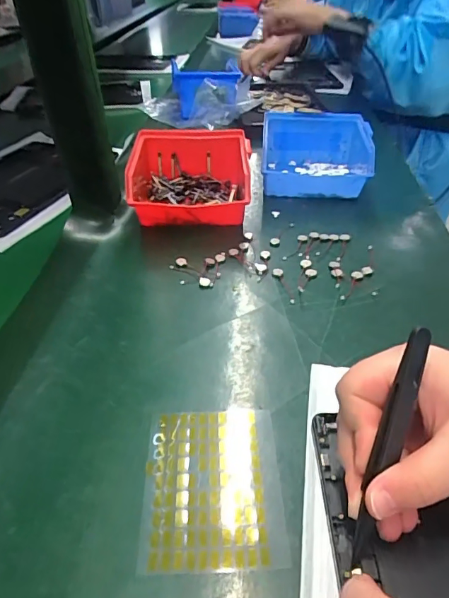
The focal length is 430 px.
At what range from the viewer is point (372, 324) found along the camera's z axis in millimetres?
345

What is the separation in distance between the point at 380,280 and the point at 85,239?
11.02 inches

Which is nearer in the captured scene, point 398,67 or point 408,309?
point 408,309

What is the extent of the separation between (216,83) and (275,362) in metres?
0.531

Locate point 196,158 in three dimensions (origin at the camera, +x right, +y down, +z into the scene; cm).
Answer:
(-3.3, -16.5, 50.9)

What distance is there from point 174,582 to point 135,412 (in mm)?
102

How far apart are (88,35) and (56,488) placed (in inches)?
14.11

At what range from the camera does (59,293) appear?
0.370 metres

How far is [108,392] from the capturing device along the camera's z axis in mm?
293

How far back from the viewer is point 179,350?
323 mm

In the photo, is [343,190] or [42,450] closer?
[42,450]

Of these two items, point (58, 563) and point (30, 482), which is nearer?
point (58, 563)

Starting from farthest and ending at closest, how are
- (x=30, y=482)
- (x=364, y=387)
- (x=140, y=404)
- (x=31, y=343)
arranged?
(x=31, y=343) → (x=140, y=404) → (x=30, y=482) → (x=364, y=387)

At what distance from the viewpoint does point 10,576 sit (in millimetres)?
207

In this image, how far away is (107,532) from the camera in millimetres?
225

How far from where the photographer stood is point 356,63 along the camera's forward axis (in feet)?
2.314

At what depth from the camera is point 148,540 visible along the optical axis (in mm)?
219

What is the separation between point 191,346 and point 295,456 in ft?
0.370

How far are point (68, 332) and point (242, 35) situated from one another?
52.89 inches

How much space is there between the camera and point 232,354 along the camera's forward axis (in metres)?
0.317

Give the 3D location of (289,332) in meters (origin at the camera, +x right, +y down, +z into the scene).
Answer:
(0.050, 0.026, 0.333)

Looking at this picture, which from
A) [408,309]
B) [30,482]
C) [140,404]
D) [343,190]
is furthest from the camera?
[343,190]

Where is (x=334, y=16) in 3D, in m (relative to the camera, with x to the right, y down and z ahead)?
(0.172, -0.439, 0.672)
